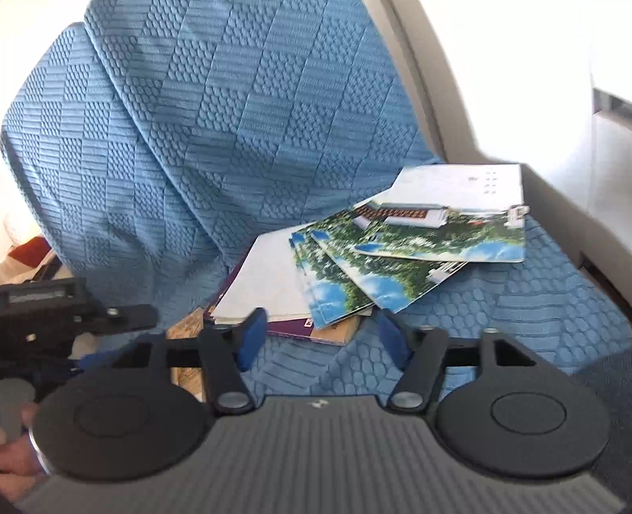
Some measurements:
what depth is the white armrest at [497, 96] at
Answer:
The camera is 26.0 cm from the white armrest at [497, 96].
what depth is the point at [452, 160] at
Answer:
The camera is 44.7 cm from the point at [452, 160].
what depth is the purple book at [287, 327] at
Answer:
The camera is 26.7 cm from the purple book at [287, 327].
